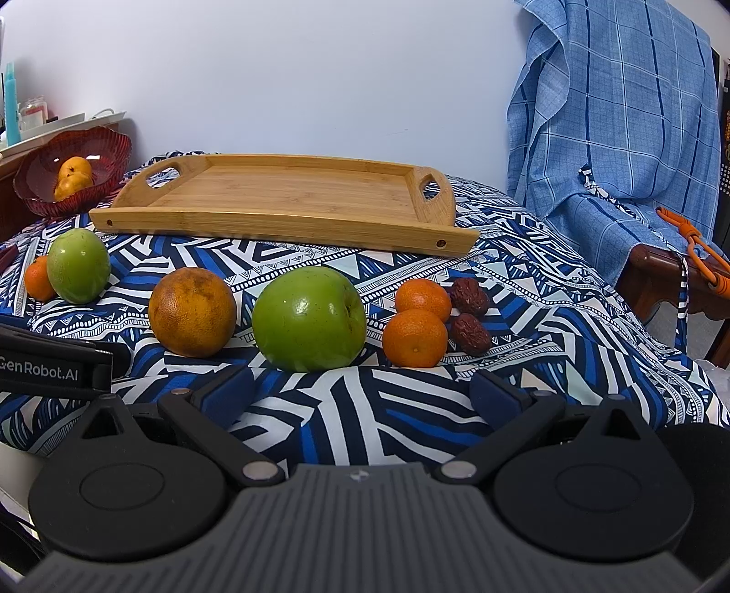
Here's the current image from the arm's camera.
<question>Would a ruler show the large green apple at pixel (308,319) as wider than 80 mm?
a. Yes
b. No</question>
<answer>b</answer>
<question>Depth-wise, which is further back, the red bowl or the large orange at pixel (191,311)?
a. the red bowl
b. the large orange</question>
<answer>a</answer>
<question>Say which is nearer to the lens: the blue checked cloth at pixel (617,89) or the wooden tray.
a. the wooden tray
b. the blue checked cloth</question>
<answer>a</answer>
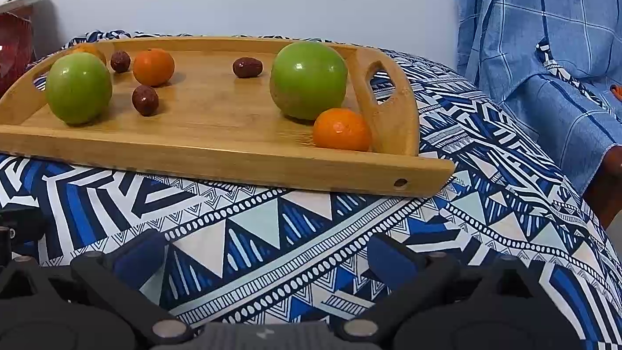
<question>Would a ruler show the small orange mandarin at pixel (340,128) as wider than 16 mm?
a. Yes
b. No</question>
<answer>a</answer>
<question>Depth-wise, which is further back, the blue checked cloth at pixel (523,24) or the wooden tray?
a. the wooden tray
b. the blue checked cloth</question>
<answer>b</answer>
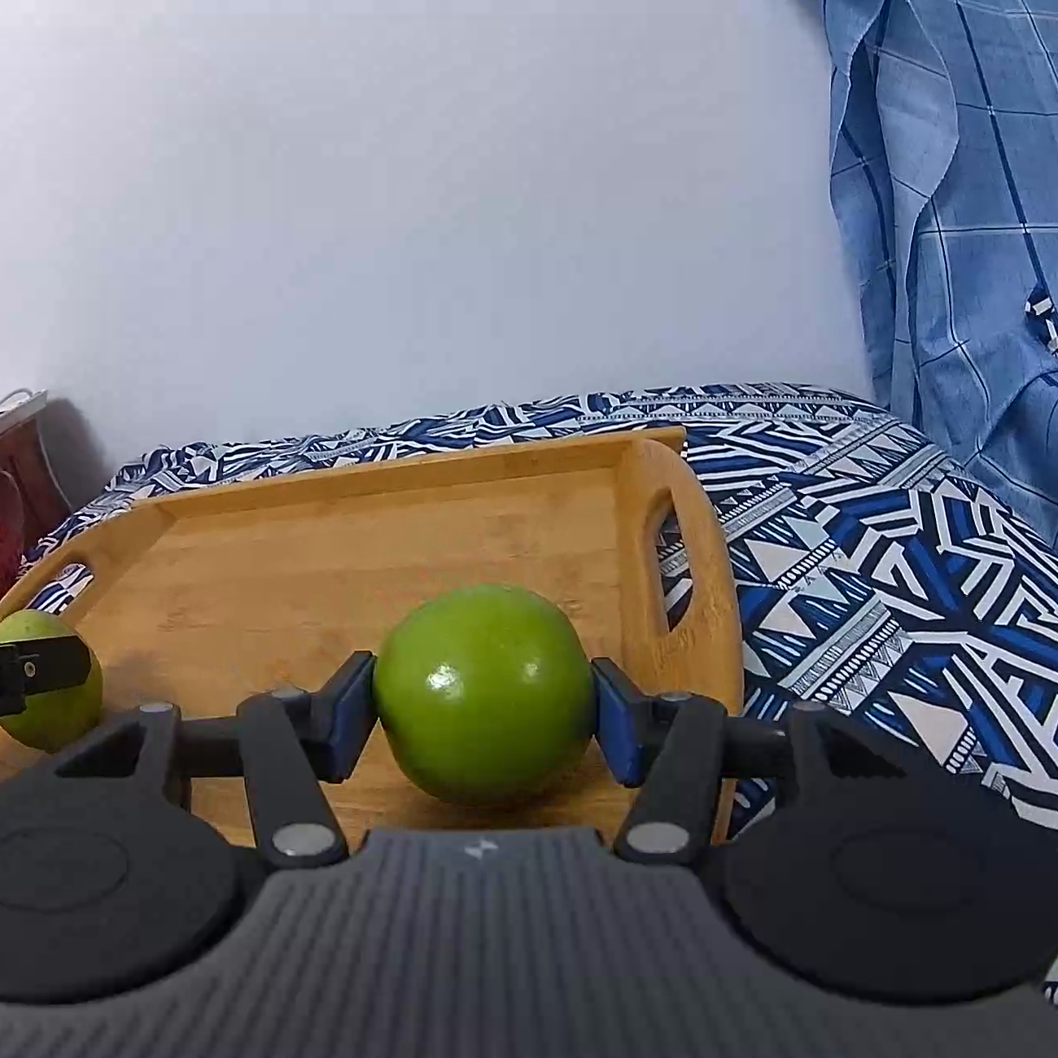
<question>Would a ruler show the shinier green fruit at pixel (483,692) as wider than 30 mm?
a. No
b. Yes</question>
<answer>b</answer>
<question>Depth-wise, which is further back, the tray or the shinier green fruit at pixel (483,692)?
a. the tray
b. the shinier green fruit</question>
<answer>a</answer>
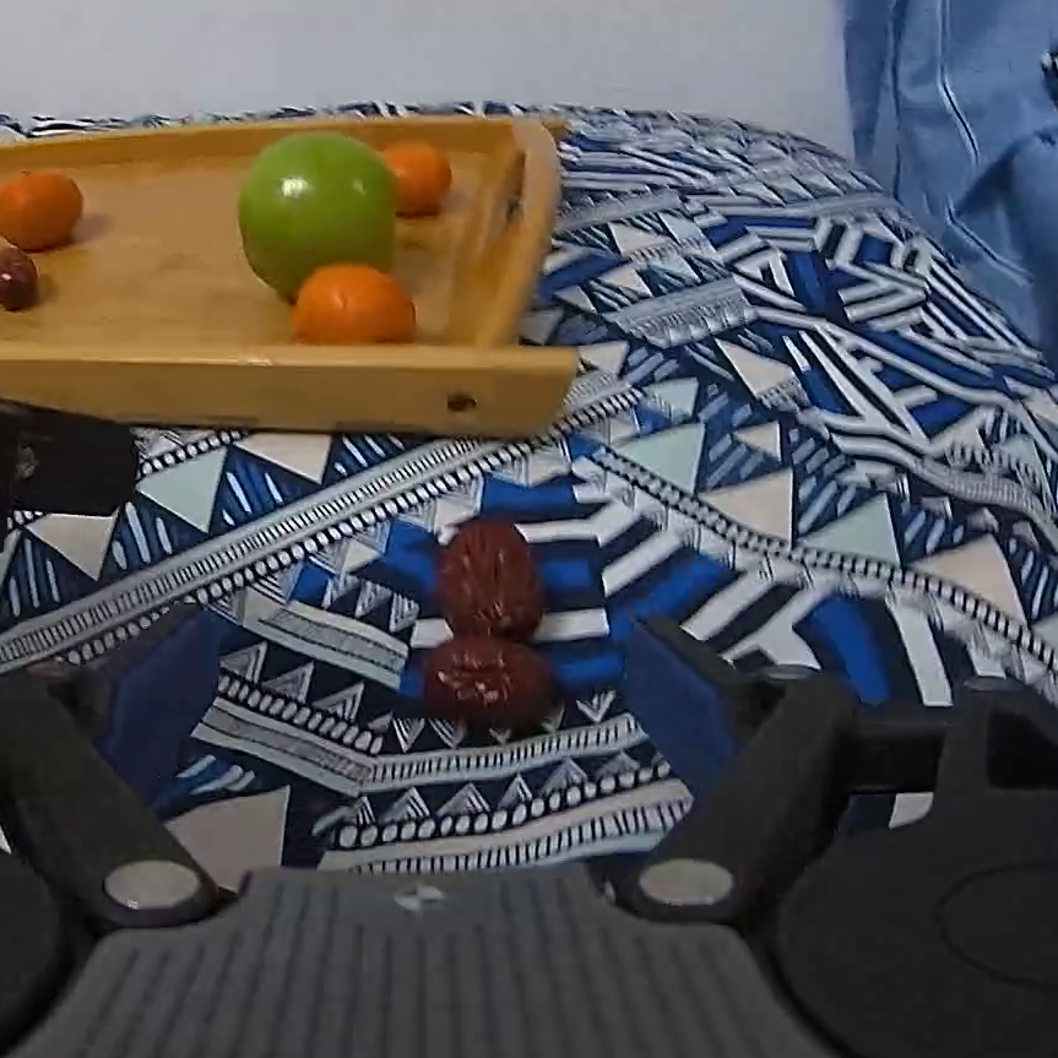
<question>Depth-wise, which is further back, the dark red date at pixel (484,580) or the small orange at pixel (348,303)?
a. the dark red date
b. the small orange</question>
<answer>b</answer>
